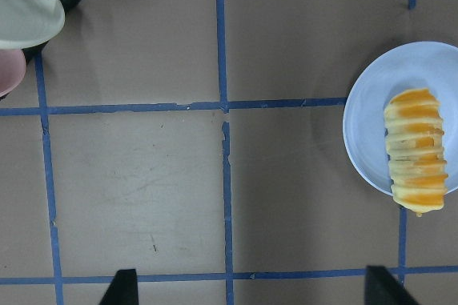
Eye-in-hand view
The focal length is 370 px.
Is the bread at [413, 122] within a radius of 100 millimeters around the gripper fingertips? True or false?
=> false
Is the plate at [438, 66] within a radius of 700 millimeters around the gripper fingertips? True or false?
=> true
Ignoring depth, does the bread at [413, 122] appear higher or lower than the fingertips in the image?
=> higher
